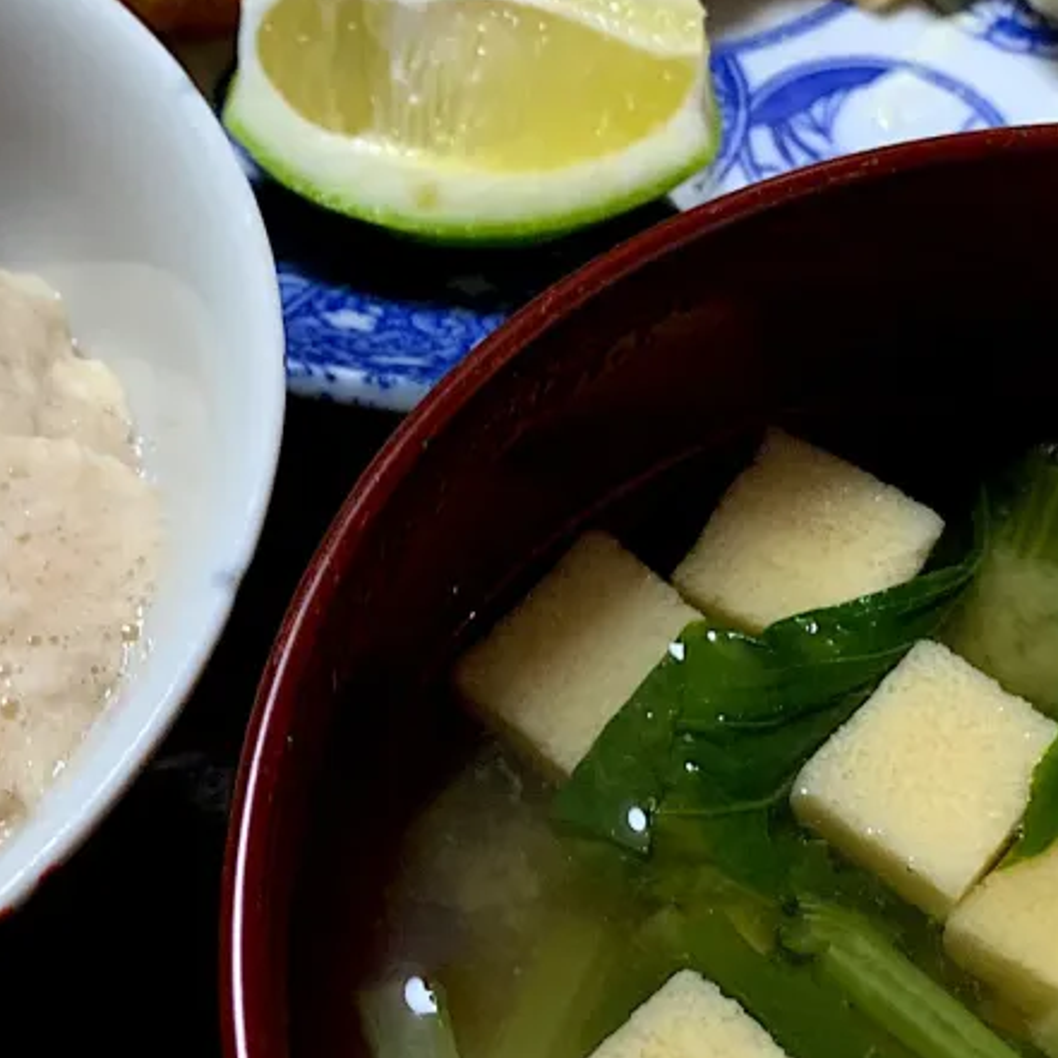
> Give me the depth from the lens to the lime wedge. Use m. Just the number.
0.315
